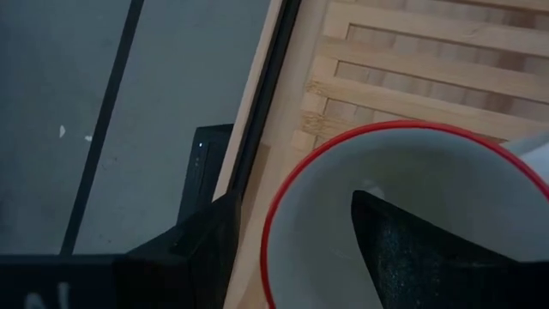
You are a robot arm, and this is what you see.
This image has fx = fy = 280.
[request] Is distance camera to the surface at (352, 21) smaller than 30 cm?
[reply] yes
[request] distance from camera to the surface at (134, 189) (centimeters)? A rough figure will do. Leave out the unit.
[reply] 126
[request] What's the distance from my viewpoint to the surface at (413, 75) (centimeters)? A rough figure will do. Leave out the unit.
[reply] 17
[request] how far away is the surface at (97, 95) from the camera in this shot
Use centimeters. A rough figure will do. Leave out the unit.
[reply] 133
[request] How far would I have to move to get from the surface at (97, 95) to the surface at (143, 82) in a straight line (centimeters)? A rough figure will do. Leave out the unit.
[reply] 26
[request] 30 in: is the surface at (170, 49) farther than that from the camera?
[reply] yes
